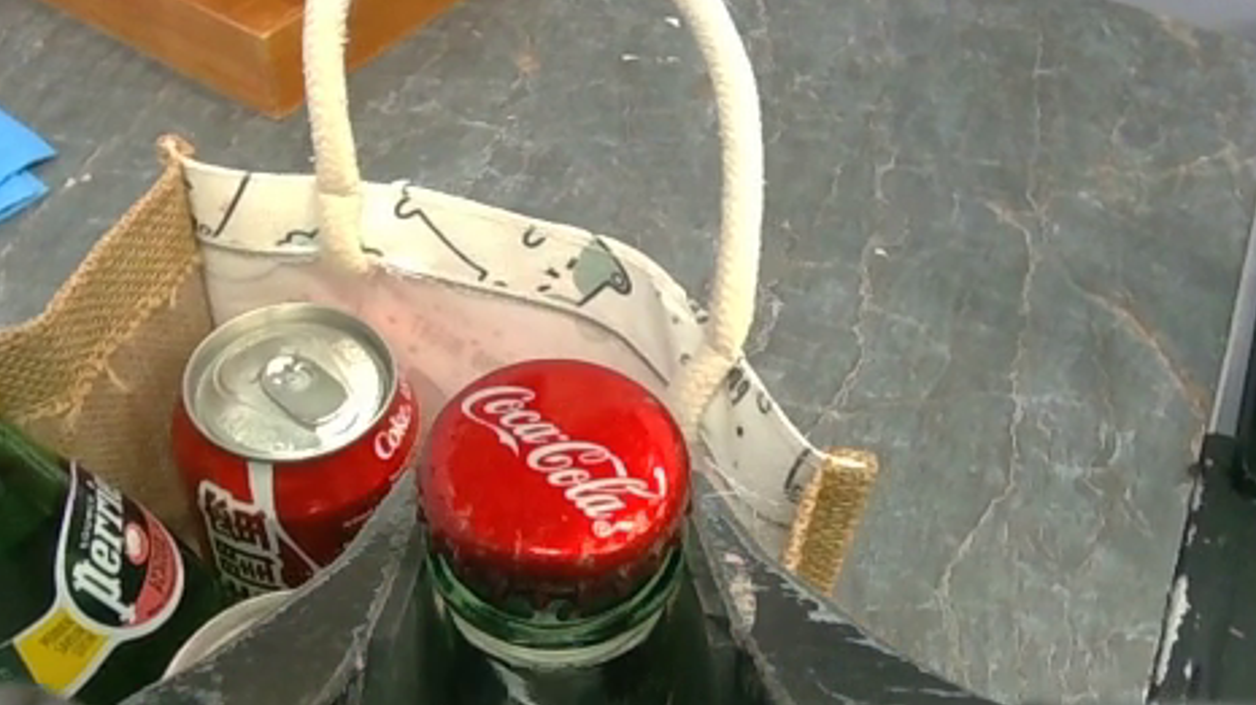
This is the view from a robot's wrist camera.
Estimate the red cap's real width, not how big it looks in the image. 2.7 centimeters
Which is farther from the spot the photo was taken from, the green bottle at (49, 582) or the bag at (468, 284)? The bag
